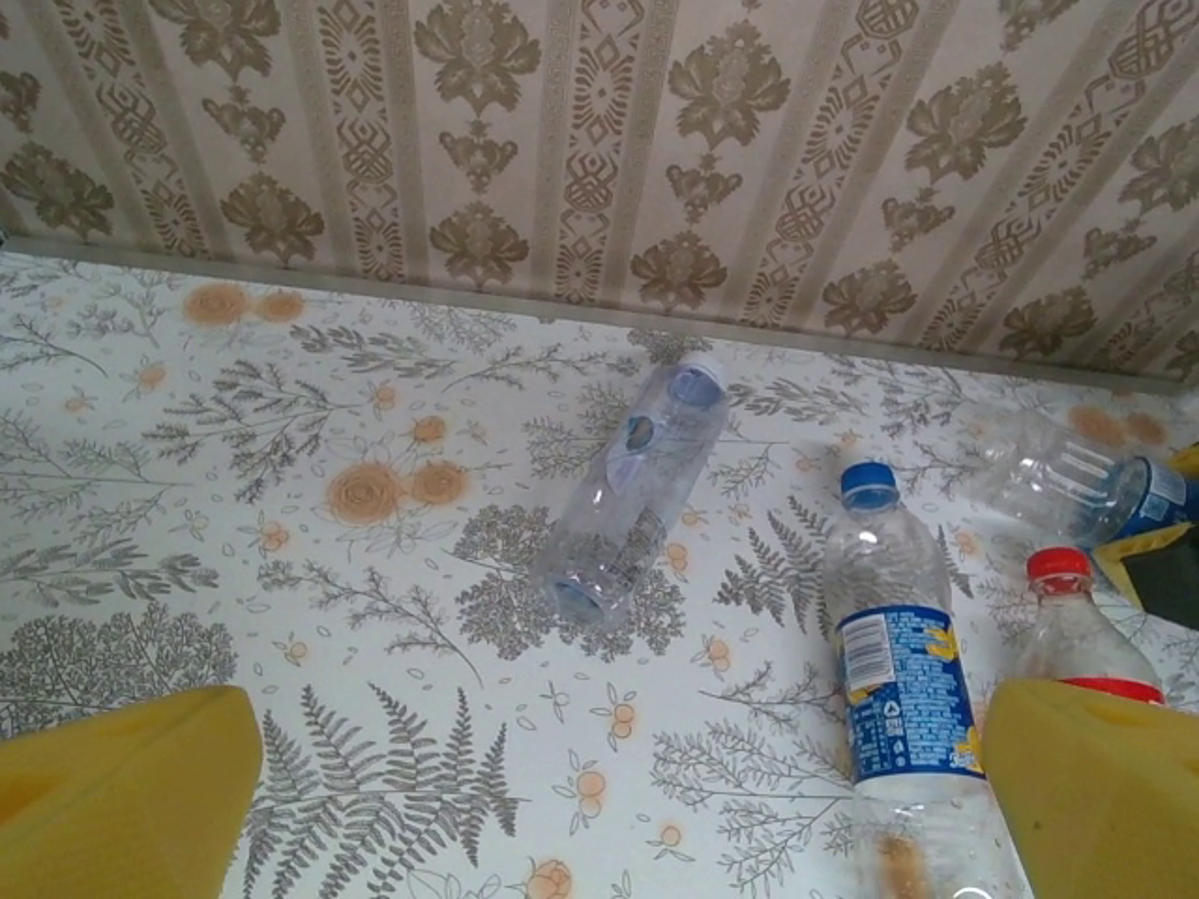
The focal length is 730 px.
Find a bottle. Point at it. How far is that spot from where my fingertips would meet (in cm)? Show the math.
Where the fingertips would meet: at (619, 717), depth: about 9.4 cm
Bottle: at (606, 542), depth: about 36.6 cm
Forward = object depth - fingertip depth = 36.6 - 9.4 = 27.2 cm
Right of the fingertips: about -0.2 cm
Down from the fingertips: about 1.1 cm
Distance = sqrt(forward^2 + right^2 + down^2) = sqrt(27.2^2 + (-0.2)^2 + 1.1^2) = 27.2 cm
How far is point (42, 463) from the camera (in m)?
0.398
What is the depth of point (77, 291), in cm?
46.9
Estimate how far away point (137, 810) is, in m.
0.072
